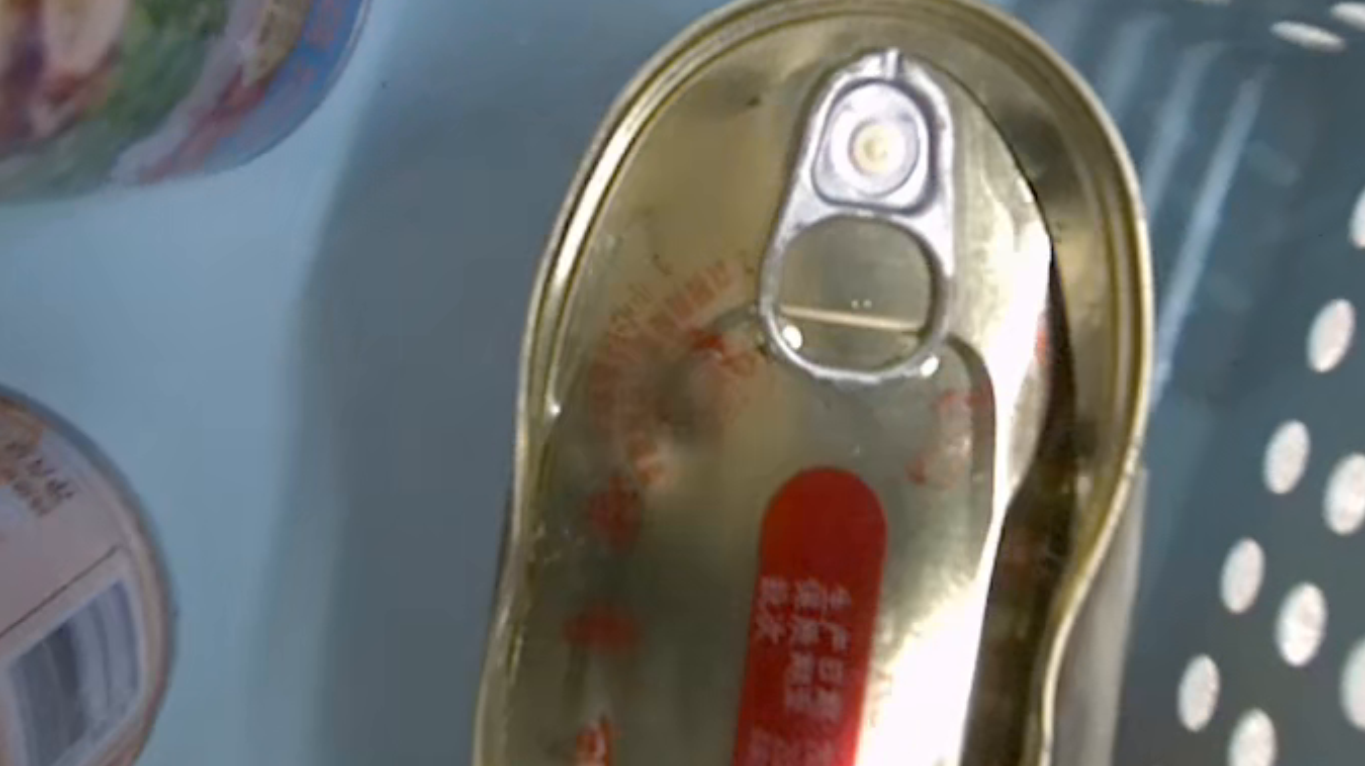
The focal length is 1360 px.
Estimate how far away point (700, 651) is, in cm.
12.7
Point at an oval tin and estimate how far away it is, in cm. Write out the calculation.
Position in the image: (803, 692)
Opposite edges: (487, 660), (1102, 733)
Size in pixels = √((1102 - 487)² + (733 - 660)²) = 619 px
Physical size ≈ 6.0 cm
Depth = focal length · physical size / size in pixels = 1360 · 6.0 / 619 = 13.2 cm
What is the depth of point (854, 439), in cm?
12.6
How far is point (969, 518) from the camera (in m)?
0.128
